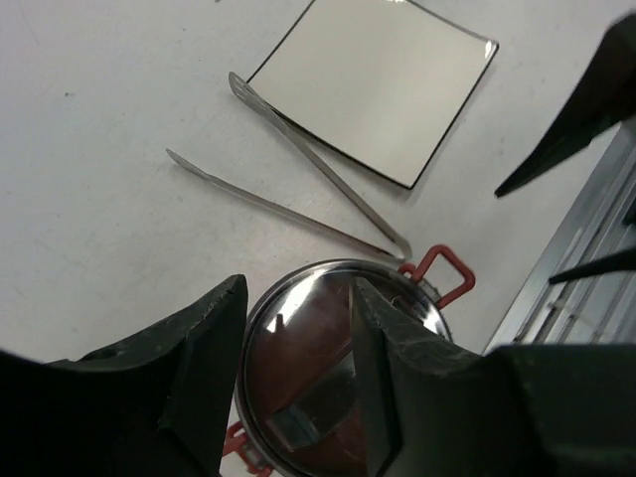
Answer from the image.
How long is a straight line from the fingertips to the red clasp at (418, 272) (mm)? Around 142 mm, I'd say.
